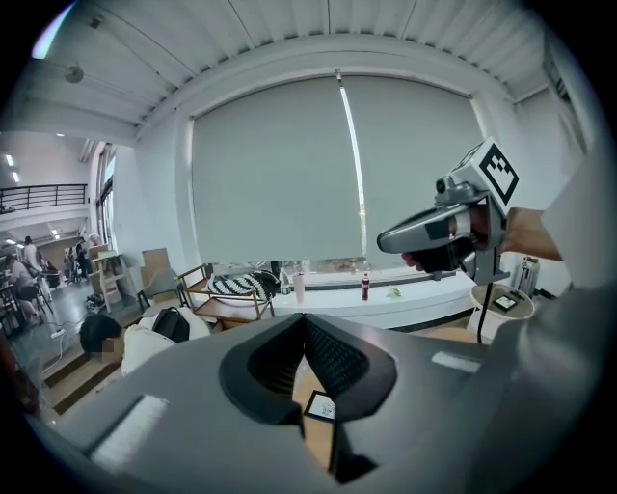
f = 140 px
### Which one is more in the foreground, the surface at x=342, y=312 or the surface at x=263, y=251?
the surface at x=342, y=312

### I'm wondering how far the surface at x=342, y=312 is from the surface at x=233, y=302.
about 3.2 feet

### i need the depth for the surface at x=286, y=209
about 4.1 feet

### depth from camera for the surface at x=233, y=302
about 4.0 feet

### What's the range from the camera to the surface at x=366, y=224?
about 3.9 feet

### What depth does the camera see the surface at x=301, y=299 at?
about 4.1 feet

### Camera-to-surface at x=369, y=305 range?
about 3.6 feet

